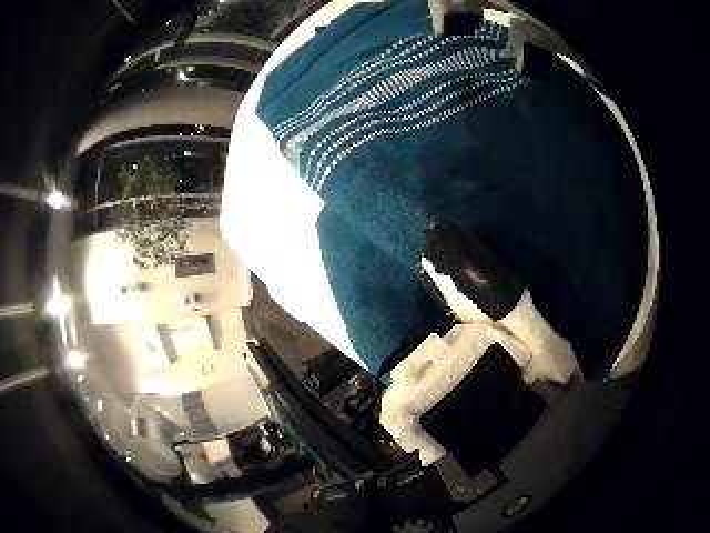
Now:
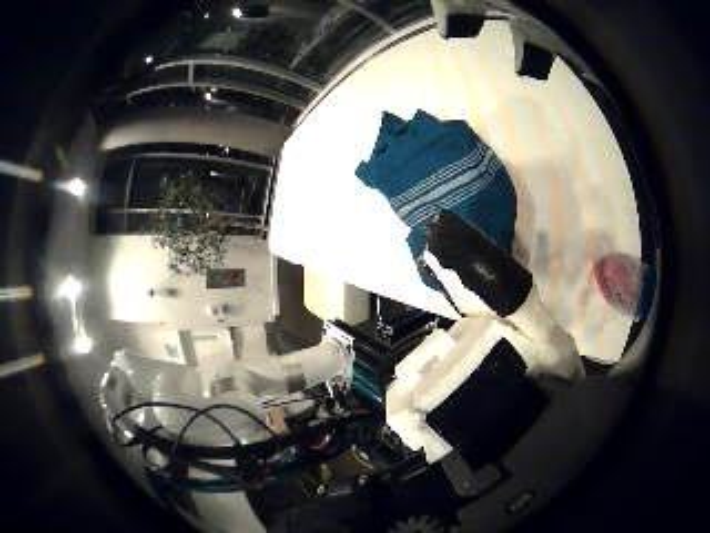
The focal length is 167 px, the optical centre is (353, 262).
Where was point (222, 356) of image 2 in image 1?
[203, 347]
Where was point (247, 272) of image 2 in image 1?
[215, 256]
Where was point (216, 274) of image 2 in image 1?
[183, 262]
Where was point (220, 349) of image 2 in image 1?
[199, 340]
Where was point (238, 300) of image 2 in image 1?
[210, 287]
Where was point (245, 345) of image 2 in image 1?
[223, 333]
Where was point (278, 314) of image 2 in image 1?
[251, 298]
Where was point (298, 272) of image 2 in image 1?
hidden
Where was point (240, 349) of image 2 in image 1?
[219, 338]
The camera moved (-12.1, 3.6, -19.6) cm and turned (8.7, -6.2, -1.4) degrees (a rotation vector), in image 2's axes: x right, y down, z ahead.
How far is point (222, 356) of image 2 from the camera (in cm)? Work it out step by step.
In image 1: (203, 347)
Lens distortion: too large to triangulate
Estimated depth ≈ 257.1 cm
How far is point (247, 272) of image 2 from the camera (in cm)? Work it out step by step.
In image 1: (215, 256)
Lens distortion: too large to triangulate
Estimated depth ≈ 278.2 cm
